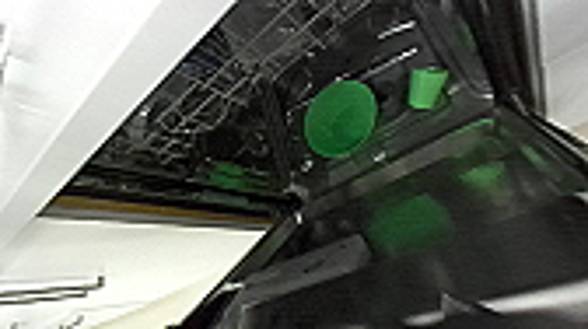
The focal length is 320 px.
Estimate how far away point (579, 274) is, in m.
0.145
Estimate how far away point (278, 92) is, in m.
0.826
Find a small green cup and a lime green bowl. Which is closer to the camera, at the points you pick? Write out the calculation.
Small green cup: pixel (428, 78), depth: about 62.9 cm
Lime green bowl: pixel (341, 120), depth: about 73.4 cm
Compare the depths: 62.9 < 73.4
Closer: small green cup
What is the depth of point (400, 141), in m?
0.678
